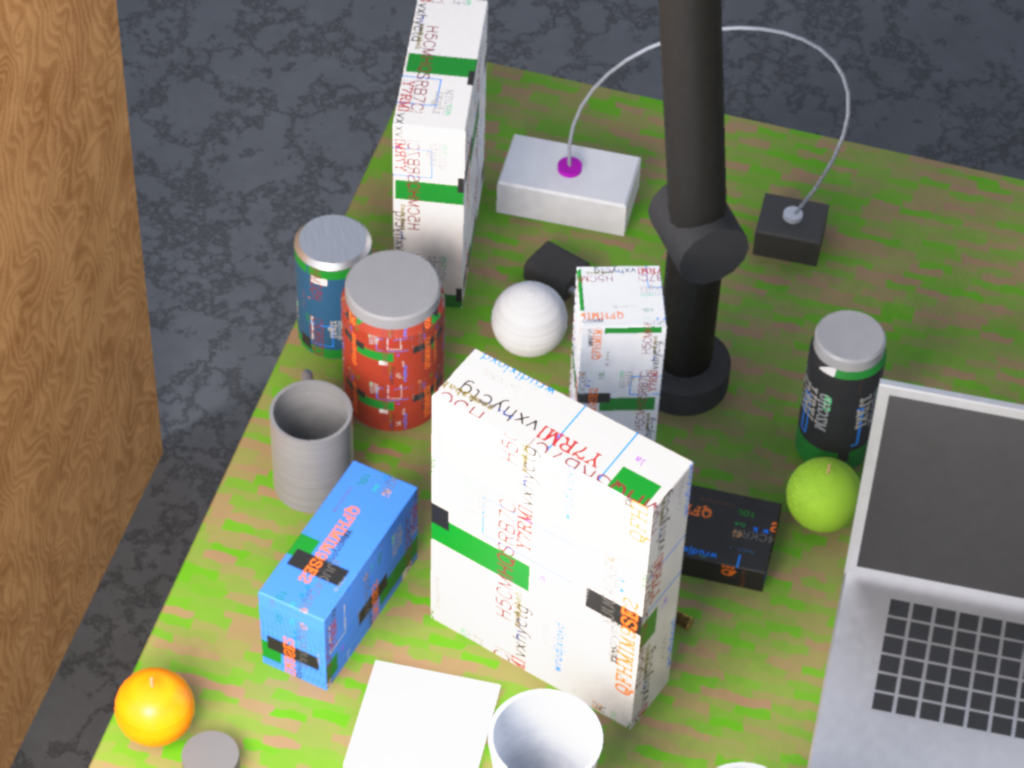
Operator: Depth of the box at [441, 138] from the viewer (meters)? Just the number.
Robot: 2.43
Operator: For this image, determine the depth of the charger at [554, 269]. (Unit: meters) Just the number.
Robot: 2.59
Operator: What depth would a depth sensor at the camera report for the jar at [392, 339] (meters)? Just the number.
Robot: 2.40
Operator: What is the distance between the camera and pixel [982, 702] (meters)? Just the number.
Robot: 2.31
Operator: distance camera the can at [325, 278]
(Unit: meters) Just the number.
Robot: 2.46
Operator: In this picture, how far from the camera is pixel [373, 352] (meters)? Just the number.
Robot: 2.41
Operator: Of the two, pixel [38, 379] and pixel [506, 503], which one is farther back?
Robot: pixel [38, 379]
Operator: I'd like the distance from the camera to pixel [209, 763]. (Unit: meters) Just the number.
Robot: 2.25
